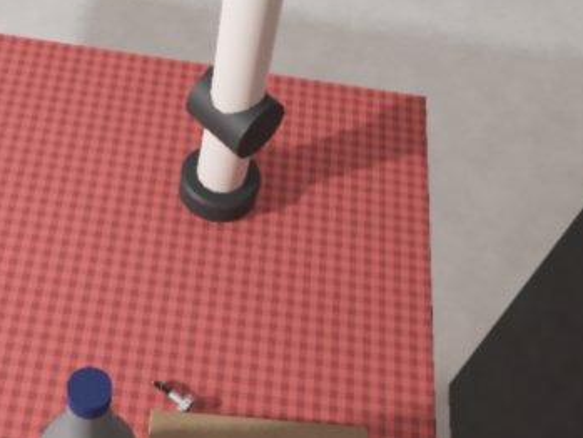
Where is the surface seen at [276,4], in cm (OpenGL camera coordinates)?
(-1.3, 18.2, -84.3)

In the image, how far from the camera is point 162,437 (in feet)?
2.932

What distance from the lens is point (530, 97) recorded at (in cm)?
237.7

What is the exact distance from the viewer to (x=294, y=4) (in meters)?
2.421

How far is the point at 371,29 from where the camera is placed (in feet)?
7.929

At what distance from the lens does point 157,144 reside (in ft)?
3.687

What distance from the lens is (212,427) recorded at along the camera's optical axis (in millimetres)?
909

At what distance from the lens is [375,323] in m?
1.042

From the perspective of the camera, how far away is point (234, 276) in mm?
1042

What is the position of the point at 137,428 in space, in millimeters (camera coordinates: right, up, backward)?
(-146, -201, -925)

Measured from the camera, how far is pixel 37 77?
45.20 inches

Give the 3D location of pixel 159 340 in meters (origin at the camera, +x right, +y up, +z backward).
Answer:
(-0.133, -0.123, -0.983)
